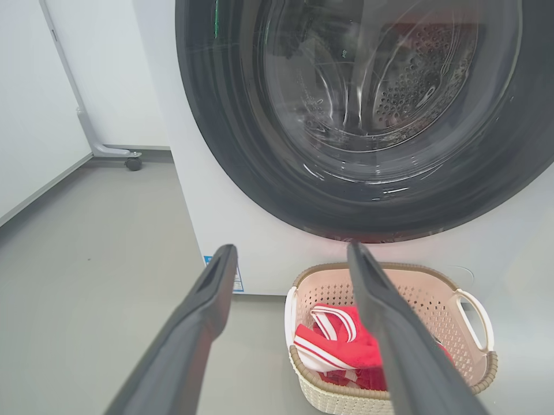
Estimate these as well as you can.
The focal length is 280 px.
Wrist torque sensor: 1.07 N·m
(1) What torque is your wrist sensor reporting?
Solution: My wrist sensor reports a torque of 1.07 N·m.
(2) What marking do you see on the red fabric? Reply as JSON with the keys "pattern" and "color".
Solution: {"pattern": "stripes", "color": "white"}
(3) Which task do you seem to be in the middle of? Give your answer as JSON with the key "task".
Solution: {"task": "doing laundry with a washing machine and a basket of clothes"}
(4) How do the point at (438, 263) and the door @ (242, 144) compare, which is closer to the camera?
Solution: door @ (242, 144)
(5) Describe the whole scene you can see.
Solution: You are facing the front of a white washing machine with a large, round, dark-rimmed door. Below it, a basket with white handles holds some red clothing on a grey floor. Your two gripper fingers are in the foreground, and white panels stand to the left.
